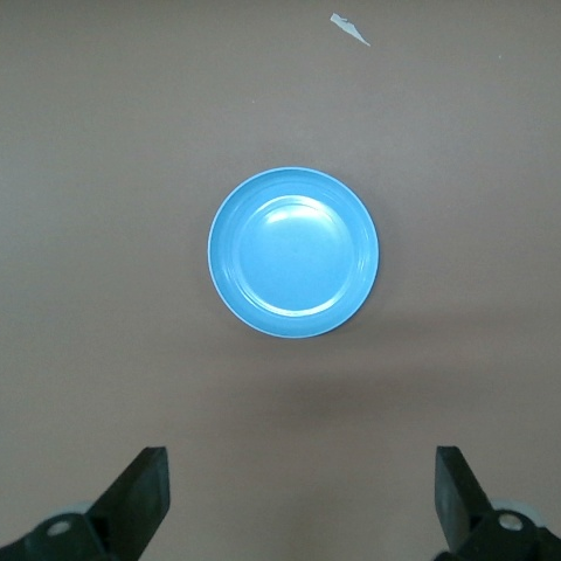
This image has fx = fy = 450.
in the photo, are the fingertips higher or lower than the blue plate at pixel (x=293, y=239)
The fingertips are lower in the photo.
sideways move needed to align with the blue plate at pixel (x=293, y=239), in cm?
My estimate is 4 centimetres left.
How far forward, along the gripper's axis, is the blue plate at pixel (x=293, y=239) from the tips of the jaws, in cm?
Still 38 centimetres.
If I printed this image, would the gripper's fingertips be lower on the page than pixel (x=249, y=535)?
No.
